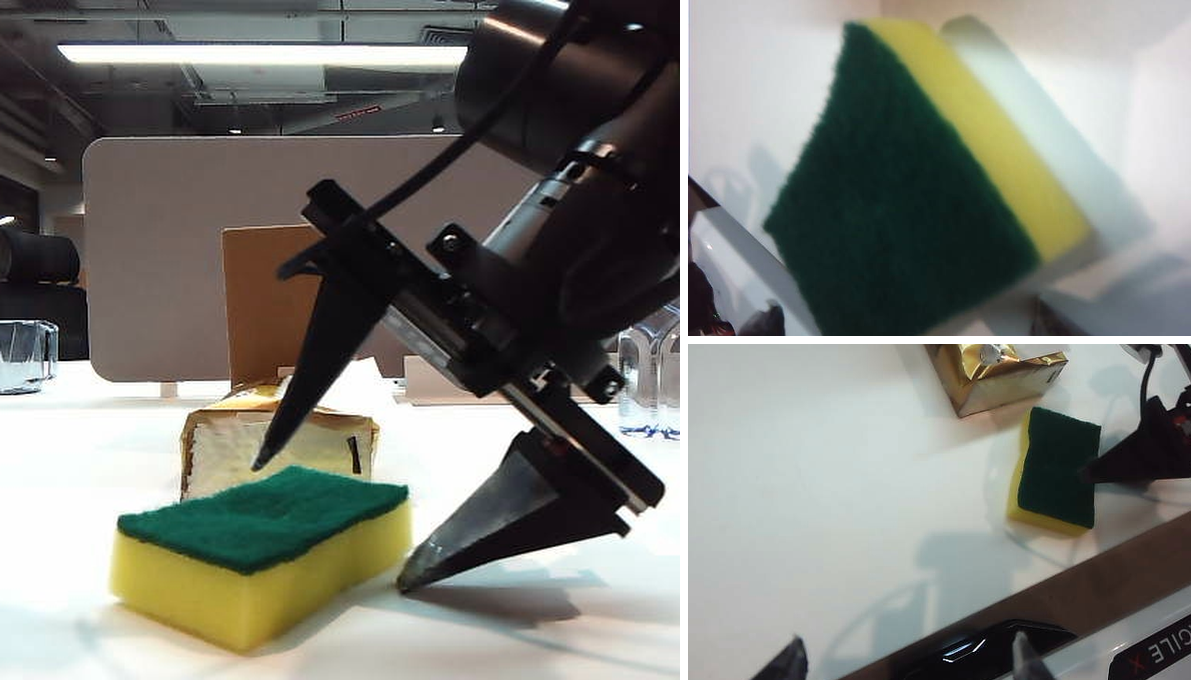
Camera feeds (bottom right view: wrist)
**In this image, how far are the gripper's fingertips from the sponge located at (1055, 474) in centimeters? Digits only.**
29.8

